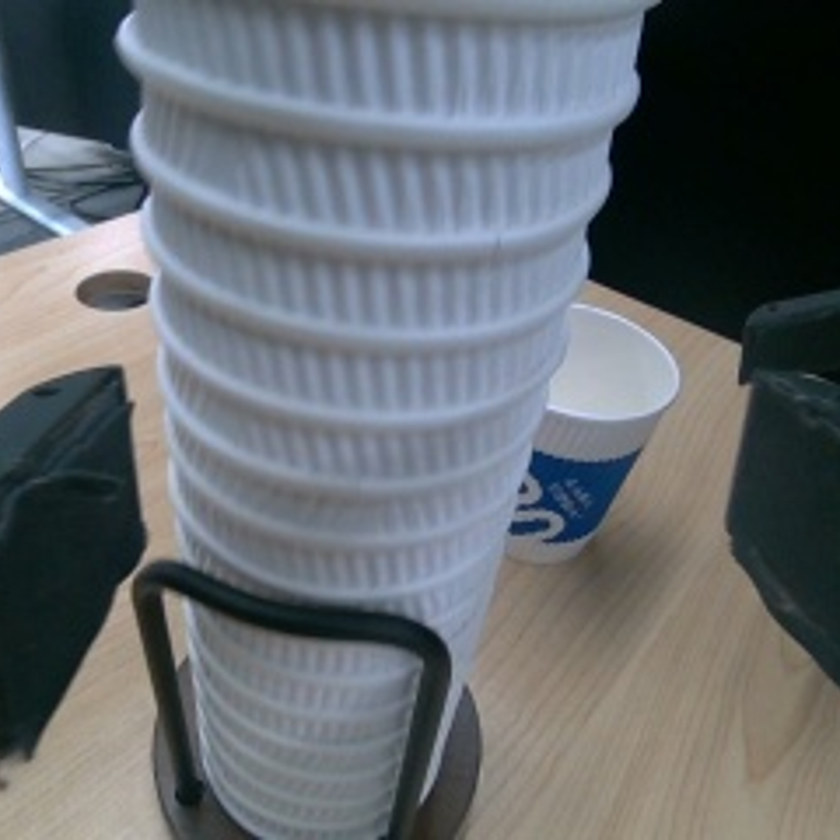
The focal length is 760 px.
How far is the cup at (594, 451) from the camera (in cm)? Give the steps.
Physical size ≈ 10.2 cm
Edges: (565, 557), (630, 325)
Size in pixels = √((630 − 565)² + (557 − 325)²) = 241 px
Distance = focal length × physical size / size in pixels = 760 × 10.2 / 241 = 32.2 cm
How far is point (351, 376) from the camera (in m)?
0.115
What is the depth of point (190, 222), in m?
0.110
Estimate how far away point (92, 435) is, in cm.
8.8
